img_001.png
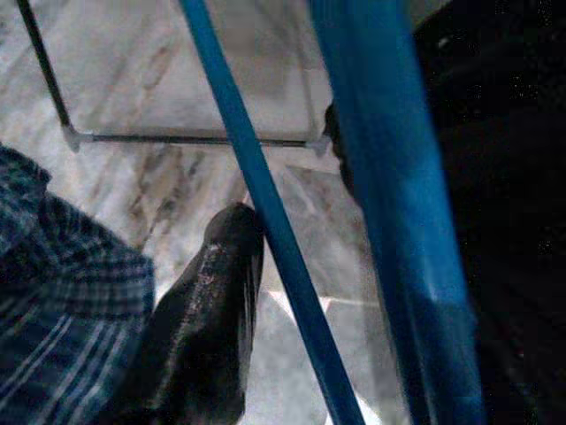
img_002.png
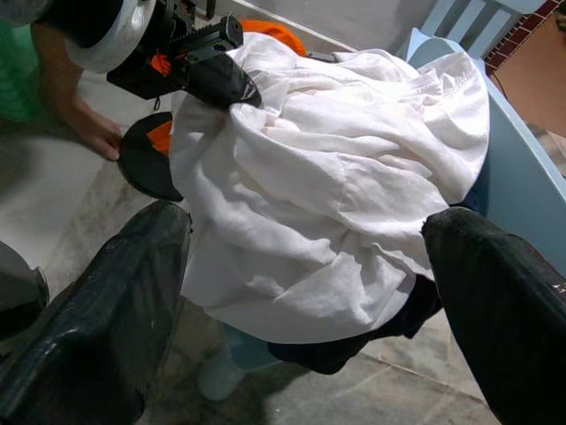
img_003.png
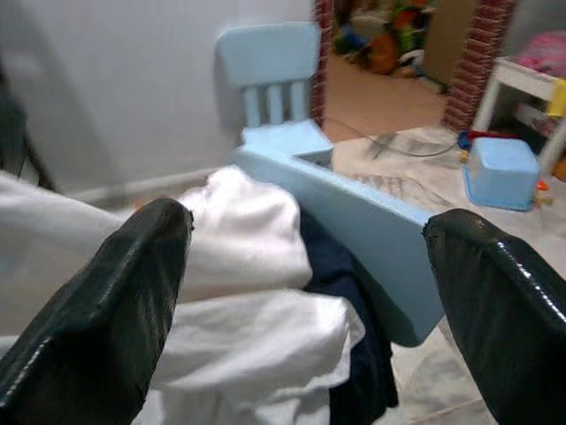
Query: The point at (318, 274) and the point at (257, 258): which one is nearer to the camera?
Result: The point at (257, 258)
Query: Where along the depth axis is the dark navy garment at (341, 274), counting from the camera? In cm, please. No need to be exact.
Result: 40 cm
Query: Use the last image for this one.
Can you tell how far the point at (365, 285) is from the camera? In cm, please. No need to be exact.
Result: 46 cm
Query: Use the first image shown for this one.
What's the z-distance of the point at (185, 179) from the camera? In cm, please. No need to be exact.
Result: 79 cm
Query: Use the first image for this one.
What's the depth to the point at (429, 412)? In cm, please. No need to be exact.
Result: 6 cm
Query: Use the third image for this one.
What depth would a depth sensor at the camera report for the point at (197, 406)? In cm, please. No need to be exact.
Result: 23 cm
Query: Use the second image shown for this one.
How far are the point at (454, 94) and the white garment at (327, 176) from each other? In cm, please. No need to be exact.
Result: 26 cm
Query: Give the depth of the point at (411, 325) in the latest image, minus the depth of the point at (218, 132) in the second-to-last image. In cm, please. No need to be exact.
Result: 16 cm
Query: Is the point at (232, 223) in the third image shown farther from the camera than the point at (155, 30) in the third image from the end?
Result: No
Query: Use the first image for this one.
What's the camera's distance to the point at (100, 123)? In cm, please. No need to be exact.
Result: 78 cm
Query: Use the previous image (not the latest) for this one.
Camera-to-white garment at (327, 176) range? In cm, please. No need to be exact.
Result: 24 cm
